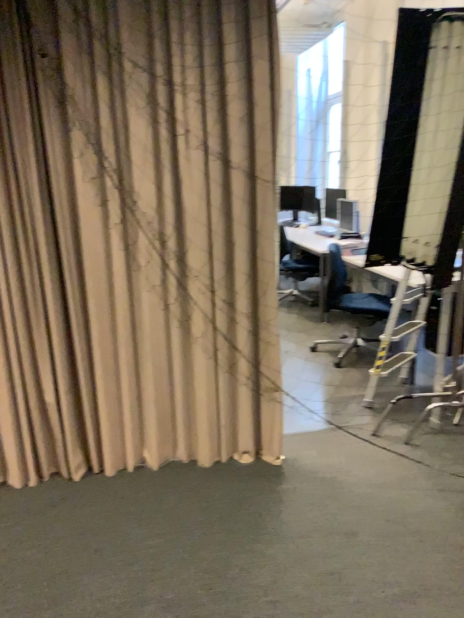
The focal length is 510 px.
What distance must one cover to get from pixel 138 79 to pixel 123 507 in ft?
6.42

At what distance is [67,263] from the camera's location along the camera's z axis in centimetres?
245

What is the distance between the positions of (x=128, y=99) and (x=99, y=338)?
1.13 m

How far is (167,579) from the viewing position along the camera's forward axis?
197cm

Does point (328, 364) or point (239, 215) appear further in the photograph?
point (328, 364)

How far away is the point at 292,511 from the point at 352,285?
2415mm

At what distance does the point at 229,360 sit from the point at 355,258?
2249mm

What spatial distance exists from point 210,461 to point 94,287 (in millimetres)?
1108

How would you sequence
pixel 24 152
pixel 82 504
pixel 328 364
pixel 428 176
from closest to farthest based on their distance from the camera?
pixel 24 152 → pixel 82 504 → pixel 428 176 → pixel 328 364

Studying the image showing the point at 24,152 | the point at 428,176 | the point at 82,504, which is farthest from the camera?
the point at 428,176

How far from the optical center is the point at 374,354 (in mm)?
4059

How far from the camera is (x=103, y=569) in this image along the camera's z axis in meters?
2.04

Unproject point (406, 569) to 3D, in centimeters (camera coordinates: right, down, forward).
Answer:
(68, 103, 199)

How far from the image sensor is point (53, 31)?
2.19 metres

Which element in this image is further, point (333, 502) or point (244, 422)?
point (244, 422)

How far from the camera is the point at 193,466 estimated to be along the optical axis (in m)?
2.75

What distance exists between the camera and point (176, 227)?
7.95 ft

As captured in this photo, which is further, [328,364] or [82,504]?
[328,364]

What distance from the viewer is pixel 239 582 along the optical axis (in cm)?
195

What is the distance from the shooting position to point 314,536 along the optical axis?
2.18m

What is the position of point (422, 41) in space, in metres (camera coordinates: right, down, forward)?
(0.92, -1.26, 2.48)

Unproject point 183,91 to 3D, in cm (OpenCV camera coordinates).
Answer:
(-21, -95, 233)

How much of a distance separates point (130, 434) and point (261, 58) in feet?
6.47
